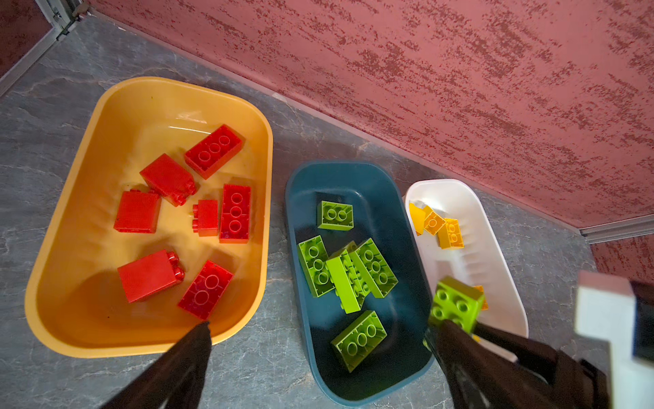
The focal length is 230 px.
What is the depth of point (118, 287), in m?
0.226
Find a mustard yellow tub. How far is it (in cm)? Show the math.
Location: (89, 148)
Endpoints: (129, 355), (195, 85)
Size in the image = √((195 - 129)² + (355 - 85)²) = 278 px
Actual size ≈ 24.6 cm
Distance = focal length × actual size / size in the image = 230 × 24.6 / 278 = 20.4 cm
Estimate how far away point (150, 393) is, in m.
0.063
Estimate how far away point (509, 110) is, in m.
0.361
